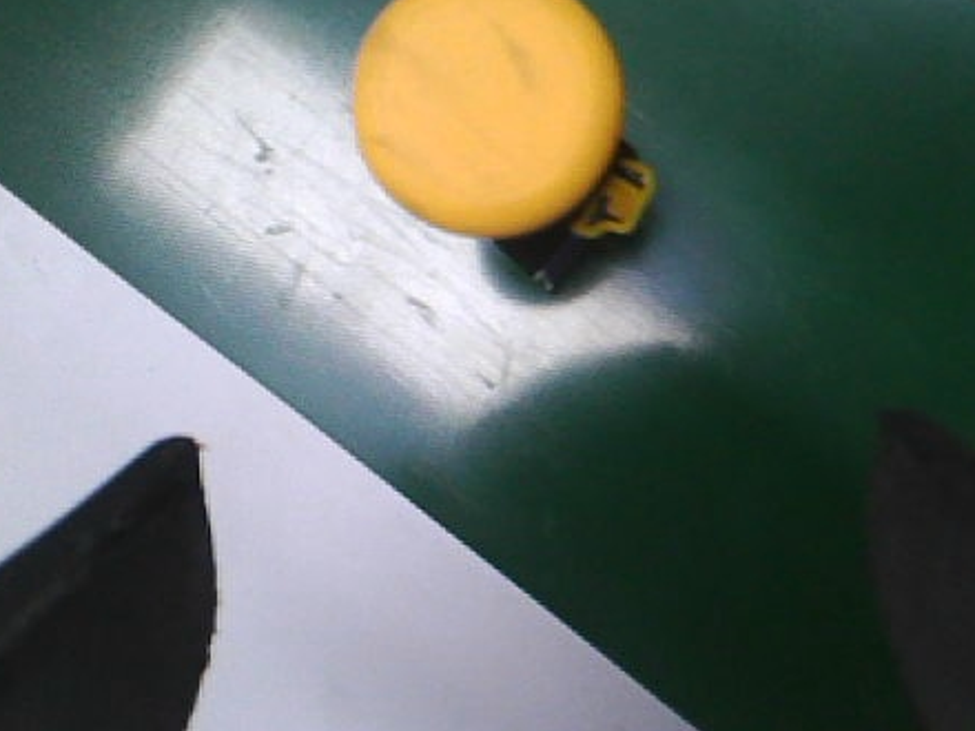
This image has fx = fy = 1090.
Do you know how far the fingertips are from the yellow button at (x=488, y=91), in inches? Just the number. 1.9
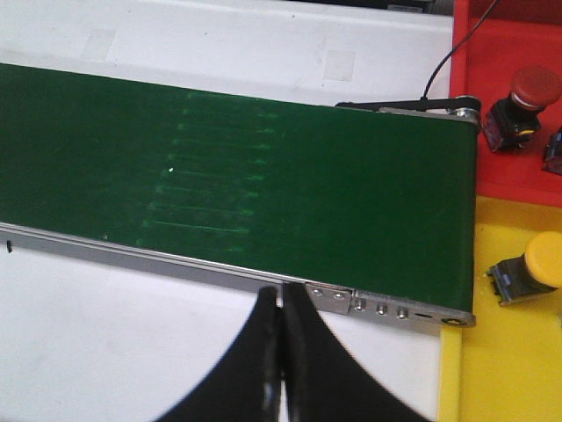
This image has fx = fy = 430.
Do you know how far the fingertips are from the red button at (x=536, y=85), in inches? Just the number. 12.8
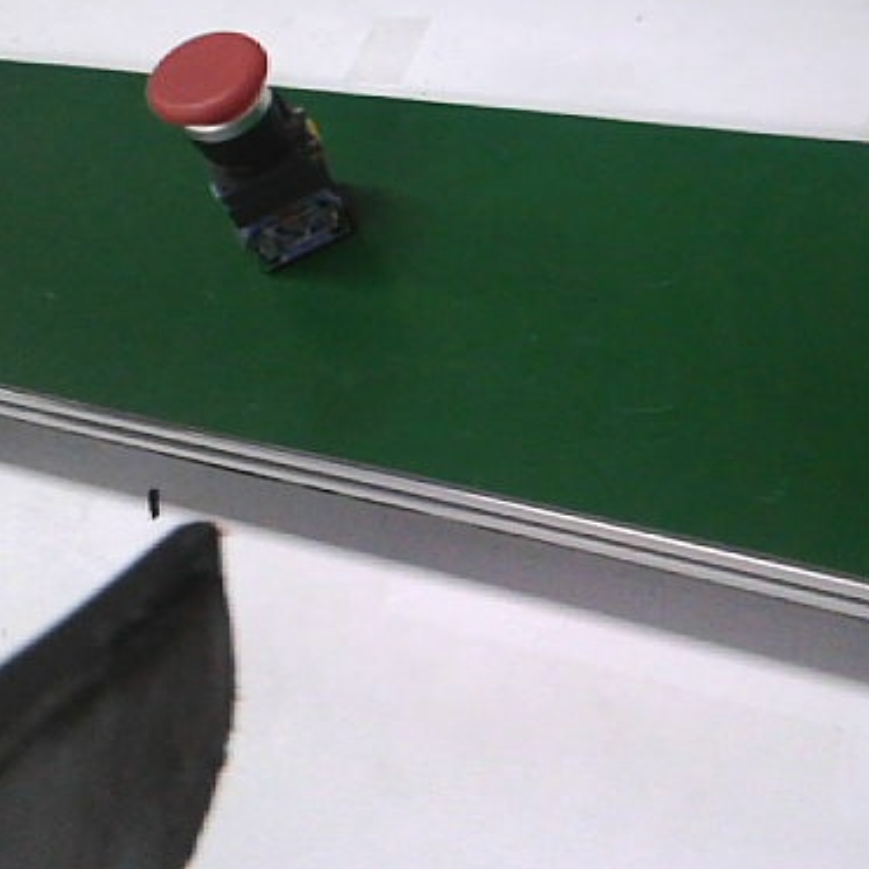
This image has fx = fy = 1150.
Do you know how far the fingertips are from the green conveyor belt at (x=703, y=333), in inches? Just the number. 8.9
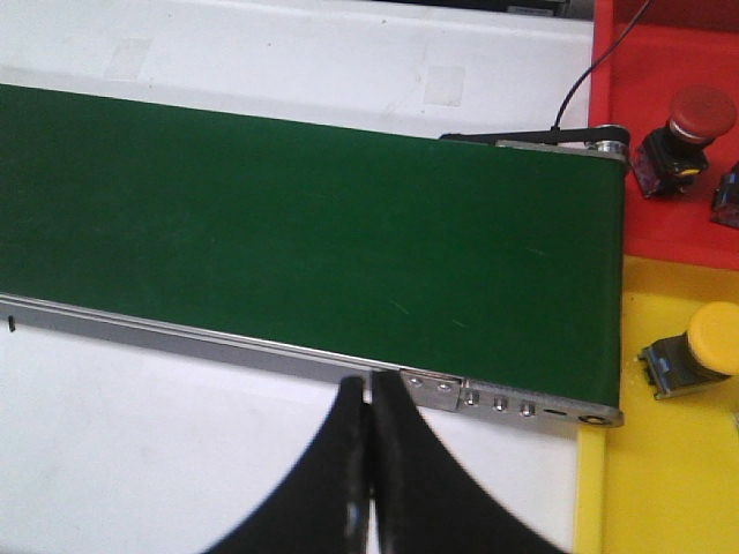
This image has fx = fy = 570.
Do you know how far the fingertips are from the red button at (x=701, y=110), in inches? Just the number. 12.8
